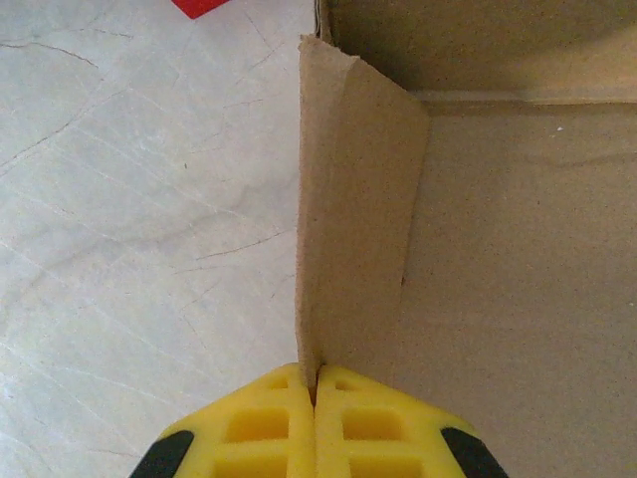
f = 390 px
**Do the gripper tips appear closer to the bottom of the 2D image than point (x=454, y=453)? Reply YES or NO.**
NO

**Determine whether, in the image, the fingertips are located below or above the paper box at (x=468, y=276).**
Below

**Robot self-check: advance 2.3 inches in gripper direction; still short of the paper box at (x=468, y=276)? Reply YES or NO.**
NO

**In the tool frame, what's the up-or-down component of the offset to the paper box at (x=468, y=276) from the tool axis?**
Up: 0.4 inches

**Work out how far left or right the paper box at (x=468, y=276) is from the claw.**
Right: 1.8 inches

